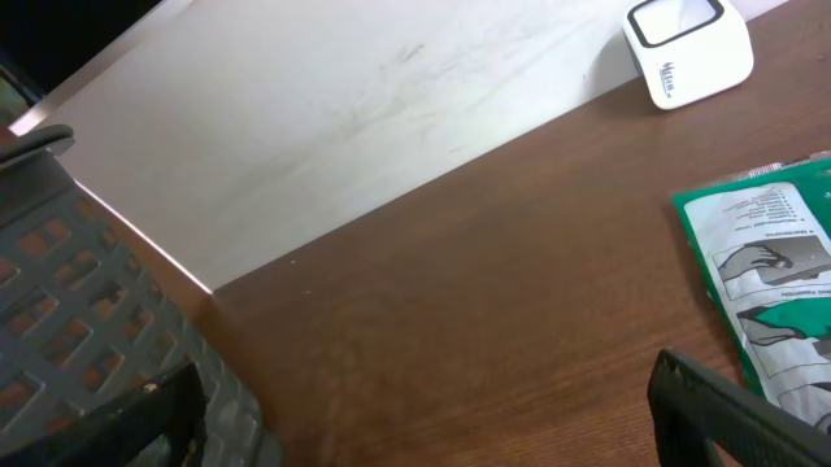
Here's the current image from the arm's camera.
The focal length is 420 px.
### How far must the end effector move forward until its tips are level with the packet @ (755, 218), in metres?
0.171 m.

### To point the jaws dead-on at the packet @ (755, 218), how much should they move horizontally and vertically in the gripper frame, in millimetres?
Right: 214 mm, then down: 35 mm.

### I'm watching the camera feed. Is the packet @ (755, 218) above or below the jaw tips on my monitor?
Above.

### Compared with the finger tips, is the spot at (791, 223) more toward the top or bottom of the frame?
Top.

